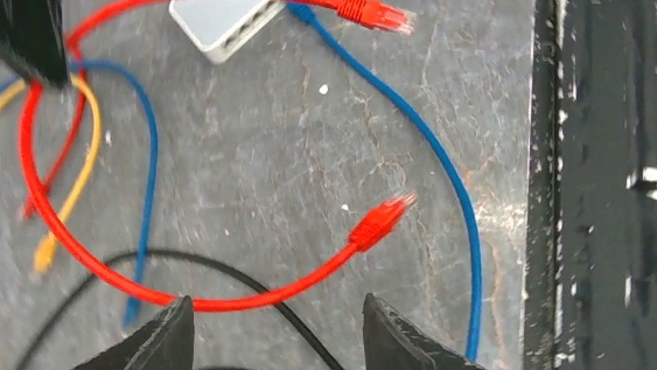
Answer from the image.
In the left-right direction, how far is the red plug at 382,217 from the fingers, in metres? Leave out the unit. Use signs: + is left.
-0.049

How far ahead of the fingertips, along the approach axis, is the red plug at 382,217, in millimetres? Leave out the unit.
85

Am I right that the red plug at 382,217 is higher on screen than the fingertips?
yes

